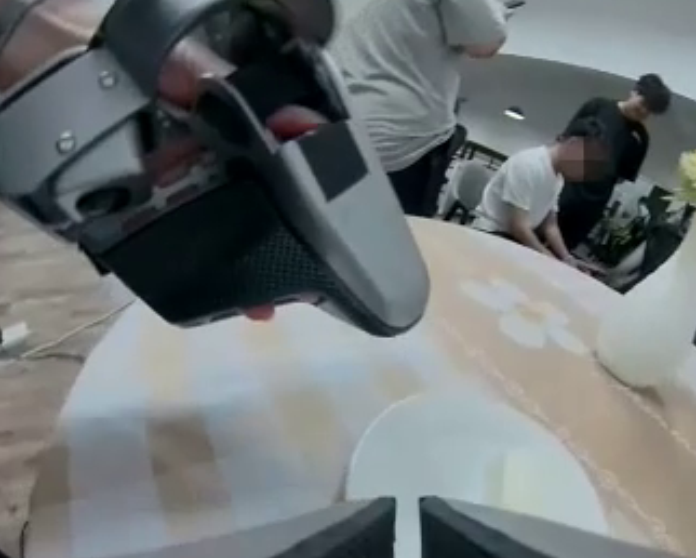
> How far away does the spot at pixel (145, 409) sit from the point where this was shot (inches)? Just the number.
6.2
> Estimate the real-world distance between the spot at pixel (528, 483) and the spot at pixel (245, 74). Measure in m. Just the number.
0.241
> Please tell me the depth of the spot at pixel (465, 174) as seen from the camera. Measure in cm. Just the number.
195.3
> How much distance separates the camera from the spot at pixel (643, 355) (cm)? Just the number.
25.3
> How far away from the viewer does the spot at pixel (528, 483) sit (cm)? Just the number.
15.0
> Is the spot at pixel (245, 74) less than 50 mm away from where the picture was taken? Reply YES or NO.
NO
